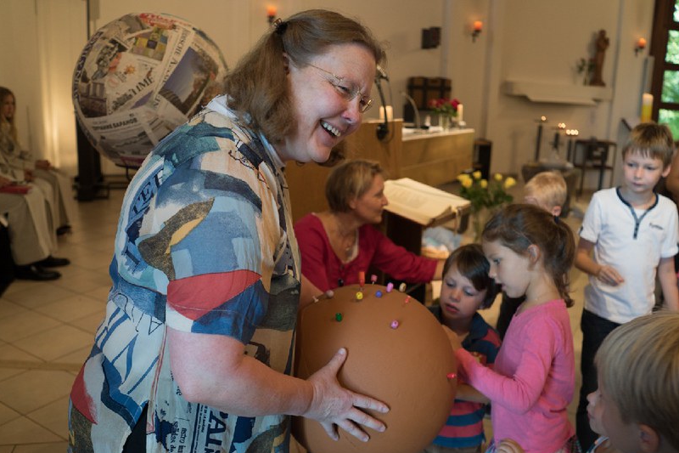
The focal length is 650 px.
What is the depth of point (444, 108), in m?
7.27
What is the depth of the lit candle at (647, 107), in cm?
638.5
